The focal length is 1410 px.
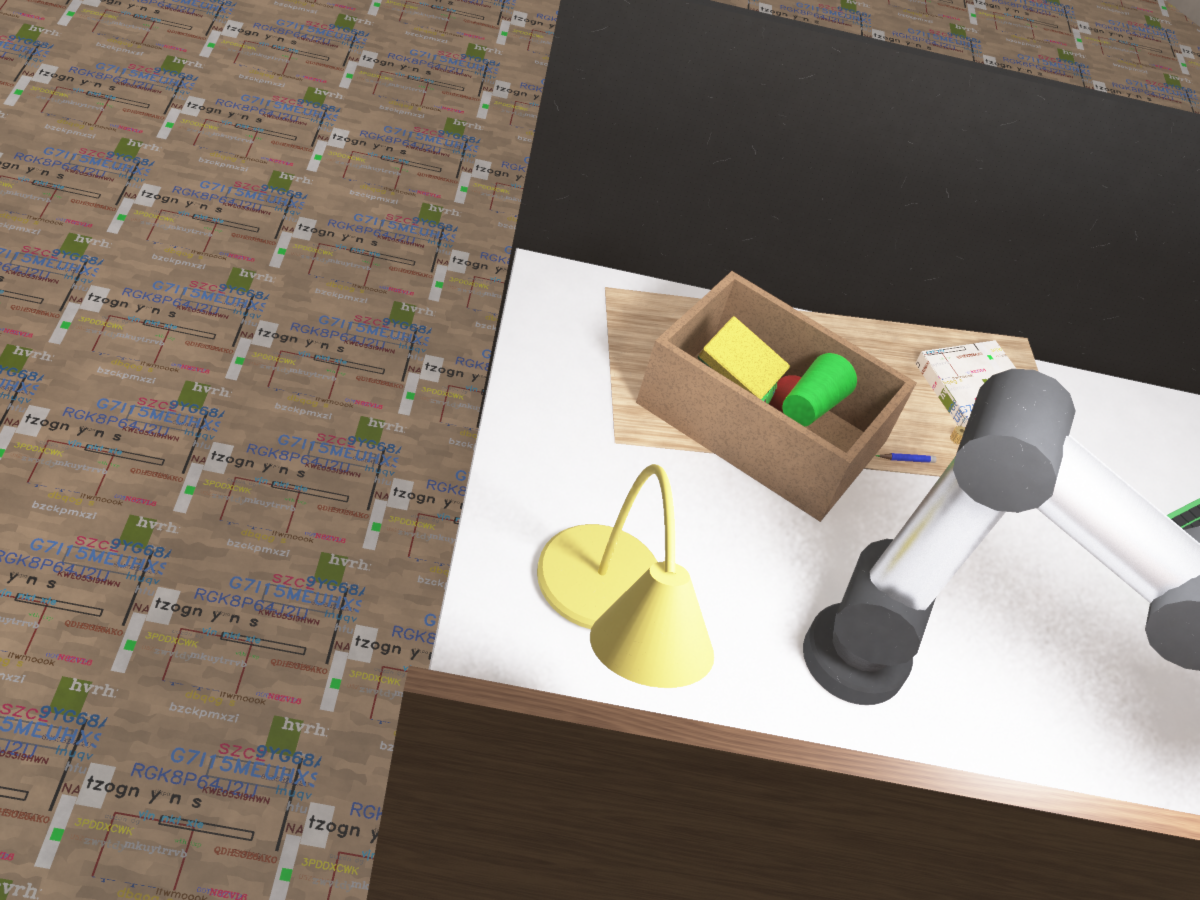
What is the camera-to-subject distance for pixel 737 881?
108.3cm

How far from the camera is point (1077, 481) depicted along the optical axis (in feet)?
4.511

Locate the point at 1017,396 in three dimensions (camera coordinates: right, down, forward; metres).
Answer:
(0.410, -0.052, 1.386)

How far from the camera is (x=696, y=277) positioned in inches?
100.45

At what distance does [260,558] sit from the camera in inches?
101.49

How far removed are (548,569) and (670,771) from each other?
740mm

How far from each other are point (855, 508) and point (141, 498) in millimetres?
1392

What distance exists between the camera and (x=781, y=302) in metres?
1.953

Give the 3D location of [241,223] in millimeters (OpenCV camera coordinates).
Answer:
(-802, -507, 3161)

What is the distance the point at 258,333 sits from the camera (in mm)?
2949

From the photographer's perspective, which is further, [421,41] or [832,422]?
[421,41]

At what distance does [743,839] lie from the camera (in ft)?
3.393

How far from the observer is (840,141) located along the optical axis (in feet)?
7.591

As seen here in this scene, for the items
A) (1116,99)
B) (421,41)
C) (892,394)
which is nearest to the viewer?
(892,394)

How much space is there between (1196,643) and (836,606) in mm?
450

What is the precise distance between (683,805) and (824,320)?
124.5 cm

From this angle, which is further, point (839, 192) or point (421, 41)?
point (421, 41)
